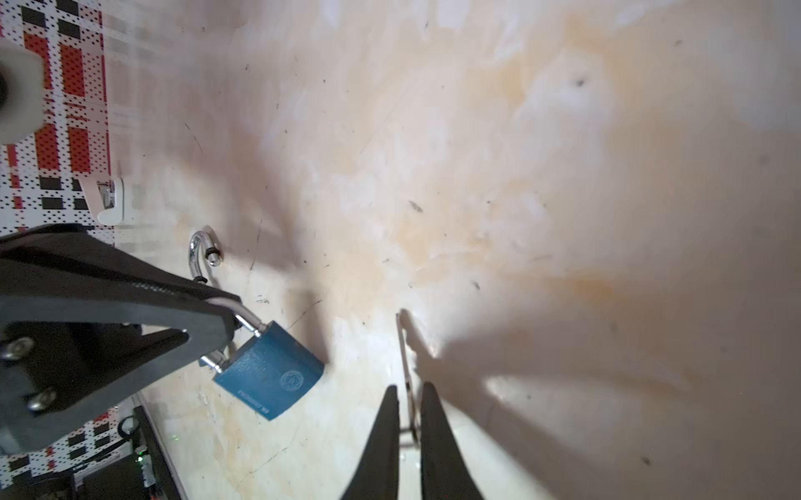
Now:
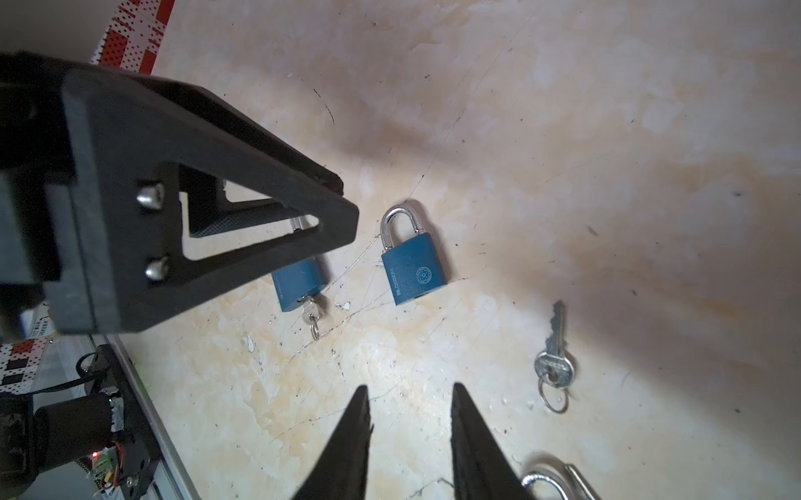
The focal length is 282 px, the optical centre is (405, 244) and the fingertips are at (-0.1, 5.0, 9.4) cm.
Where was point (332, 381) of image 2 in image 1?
[255, 432]
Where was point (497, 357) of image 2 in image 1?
[363, 395]
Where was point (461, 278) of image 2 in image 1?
[316, 301]
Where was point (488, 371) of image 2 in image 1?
[359, 413]
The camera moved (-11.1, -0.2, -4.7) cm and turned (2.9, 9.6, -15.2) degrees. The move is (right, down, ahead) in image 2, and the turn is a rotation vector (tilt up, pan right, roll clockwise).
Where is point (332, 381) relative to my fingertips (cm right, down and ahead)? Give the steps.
In image 1: (255, 432)
Lens distortion: small
With the camera's turn undone = (255, 432) rotated by (-2.9, -9.6, 15.2) degrees = (124, 419)
Disparity in x = 124 - 332 = -208 px
Pixels from centre = 124 - 405 = -281 px
Depth = (focal length * move right - pixels from centre * move ahead) / disparity = (282 * (-11.1) - (-281) * (-4.7)) / (-208) = (-3130.2 - 1320.7) / (-208) = -4450.9 / (-208) = 21.4 cm
Right of the camera: about -5.6 cm
Down from the camera: about 9.8 cm
Offset = (right, down, depth) - fingertips = (-5.6, 9.8, 21.4) - (-0.1, 5.0, 9.4) = (-5.5, 4.8, 12.0) cm
Would the fingertips close on that exact spot? no
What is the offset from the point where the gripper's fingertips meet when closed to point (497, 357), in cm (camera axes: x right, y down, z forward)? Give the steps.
In image 1: (363, 395)
Lens distortion: small
With the camera's turn undone = (363, 395) rotated by (-2.9, -9.6, 15.2) degrees = (267, 398)
Disparity in x = 267 - 497 = -230 px
Pixels from centre = 267 - 405 = -138 px
Depth = (focal length * move right - pixels from centre * move ahead) / disparity = (282 * (-11.1) - (-138) * (-4.7)) / (-230) = (-3130.2 - 648.6) / (-230) = -3778.8 / (-230) = 16.4 cm
Right of the camera: about 5.4 cm
Down from the camera: about 6.2 cm
Offset = (right, down, depth) - fingertips = (5.4, 6.2, 16.4) - (-0.1, 5.0, 9.4) = (5.5, 1.2, 7.0) cm
Would the fingertips close on that exact spot? no
